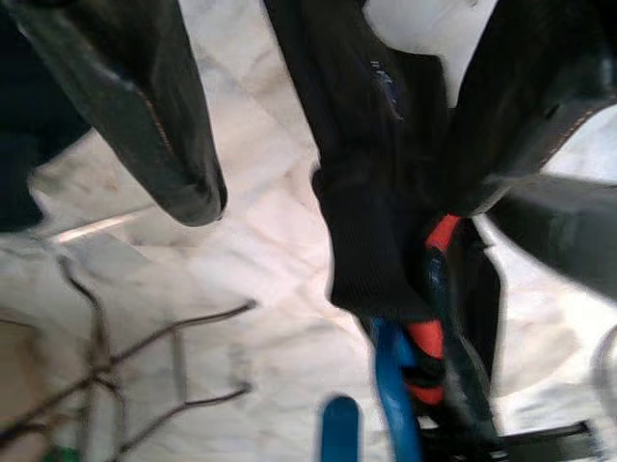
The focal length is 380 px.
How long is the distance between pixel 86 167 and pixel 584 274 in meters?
1.017

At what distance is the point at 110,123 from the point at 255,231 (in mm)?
930

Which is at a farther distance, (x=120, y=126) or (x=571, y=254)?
(x=571, y=254)

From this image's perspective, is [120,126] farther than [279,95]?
No

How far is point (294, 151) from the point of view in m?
0.881

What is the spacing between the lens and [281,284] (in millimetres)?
1065

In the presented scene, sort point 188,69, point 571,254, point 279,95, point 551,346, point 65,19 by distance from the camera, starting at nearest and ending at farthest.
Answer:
point 65,19 < point 188,69 < point 571,254 < point 279,95 < point 551,346

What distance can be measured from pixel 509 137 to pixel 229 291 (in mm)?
1071

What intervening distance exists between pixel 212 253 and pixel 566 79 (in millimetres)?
1015

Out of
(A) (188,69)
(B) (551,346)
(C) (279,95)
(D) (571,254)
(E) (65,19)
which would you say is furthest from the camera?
(B) (551,346)

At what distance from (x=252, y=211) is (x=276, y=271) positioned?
0.187 m

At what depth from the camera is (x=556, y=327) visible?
3.247 ft

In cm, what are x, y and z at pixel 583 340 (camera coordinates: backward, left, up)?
(-99.8, -72.0, -26.6)

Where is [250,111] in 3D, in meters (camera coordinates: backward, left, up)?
(-0.845, 0.125, 0.278)

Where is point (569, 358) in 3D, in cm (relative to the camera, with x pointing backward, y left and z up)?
(-102.9, -70.3, -32.4)

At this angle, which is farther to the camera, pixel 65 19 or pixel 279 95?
pixel 279 95

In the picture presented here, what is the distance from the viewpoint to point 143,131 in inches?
2.39

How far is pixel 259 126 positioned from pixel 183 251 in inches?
16.09

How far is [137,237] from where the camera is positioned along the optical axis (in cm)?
103.8

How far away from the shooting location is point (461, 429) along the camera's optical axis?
16.2 cm

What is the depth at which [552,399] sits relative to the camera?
1.106 m

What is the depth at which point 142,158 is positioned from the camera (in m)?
0.065

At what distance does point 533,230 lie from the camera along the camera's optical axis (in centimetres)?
30.6
